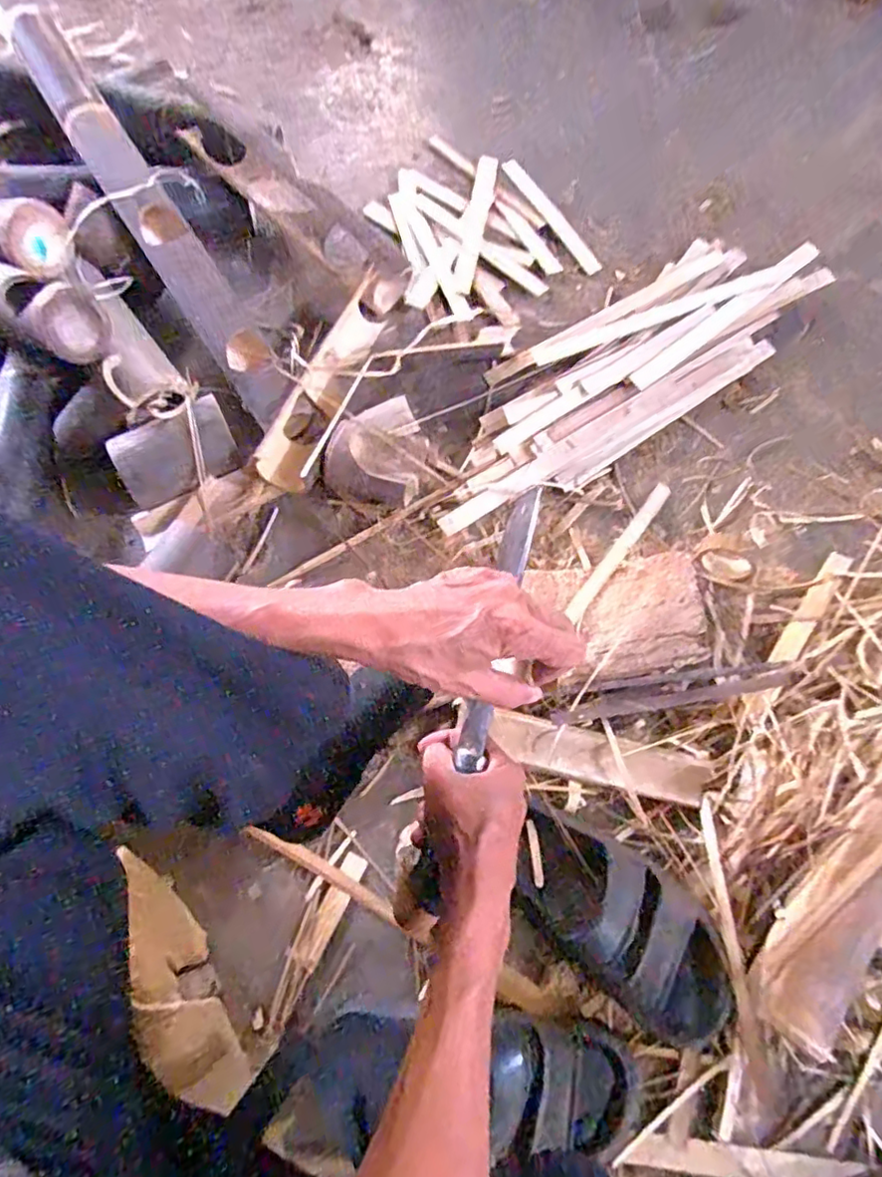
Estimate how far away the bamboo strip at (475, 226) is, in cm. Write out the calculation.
Edges: (491, 156), (457, 293)
True size ~ 19.2 cm
Size in the image = sqrt((491 - 457)**2 + (293 - 156)**2) = 141 px
Focal length ~ 610 px
Distance from the camera = focal length * true size / size in the image = 610 * 19.2 / 141 = 83.1 cm
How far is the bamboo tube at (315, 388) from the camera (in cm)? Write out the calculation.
Edges: (377, 274), (272, 487)
True size ~ 28.3 cm
Size in the image = sqrt((377 - 272)**2 + (487 - 274)**2) = 237 px
Distance from the camera = focal length * true size / size in the image = 610 * 28.3 / 237 = 72.8 cm
